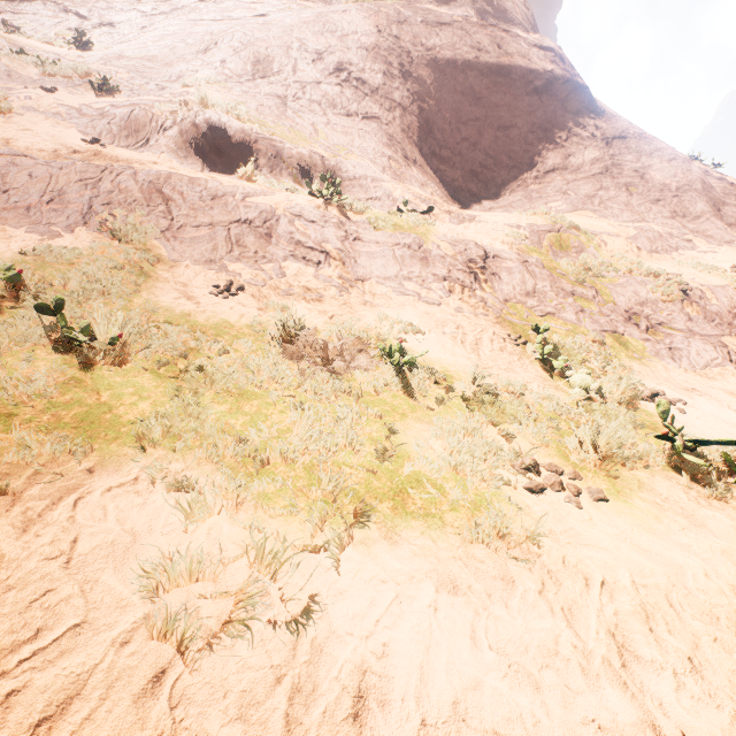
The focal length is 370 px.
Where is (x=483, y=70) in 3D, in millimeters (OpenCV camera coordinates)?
(4475, -11511, 14250)

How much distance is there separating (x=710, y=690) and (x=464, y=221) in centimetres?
953

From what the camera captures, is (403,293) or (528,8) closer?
(403,293)

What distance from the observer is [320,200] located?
748 centimetres

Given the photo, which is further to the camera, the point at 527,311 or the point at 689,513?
the point at 527,311

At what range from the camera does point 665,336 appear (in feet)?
25.6

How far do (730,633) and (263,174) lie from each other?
10121mm

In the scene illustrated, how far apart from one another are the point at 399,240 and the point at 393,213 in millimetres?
1968

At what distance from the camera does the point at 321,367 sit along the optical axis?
4129 mm

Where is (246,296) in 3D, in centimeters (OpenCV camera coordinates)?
(-179, -106, 543)

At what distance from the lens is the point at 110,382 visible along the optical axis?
3.15 m

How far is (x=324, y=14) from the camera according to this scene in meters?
13.7

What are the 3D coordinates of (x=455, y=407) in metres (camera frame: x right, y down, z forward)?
(0.99, 0.45, 4.14)

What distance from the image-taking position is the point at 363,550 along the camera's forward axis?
2152 millimetres

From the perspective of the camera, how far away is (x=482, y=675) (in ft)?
5.45

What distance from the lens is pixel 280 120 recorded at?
10.6 meters

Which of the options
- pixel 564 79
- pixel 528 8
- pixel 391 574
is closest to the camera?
pixel 391 574

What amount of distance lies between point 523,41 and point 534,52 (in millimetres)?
707

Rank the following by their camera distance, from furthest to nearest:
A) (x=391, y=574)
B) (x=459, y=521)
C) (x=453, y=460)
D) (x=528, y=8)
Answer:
(x=528, y=8) > (x=453, y=460) > (x=459, y=521) > (x=391, y=574)

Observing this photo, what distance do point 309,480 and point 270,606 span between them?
89 centimetres

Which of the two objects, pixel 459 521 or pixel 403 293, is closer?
pixel 459 521

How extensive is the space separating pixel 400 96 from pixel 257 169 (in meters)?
7.34

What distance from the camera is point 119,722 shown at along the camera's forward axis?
1.28m
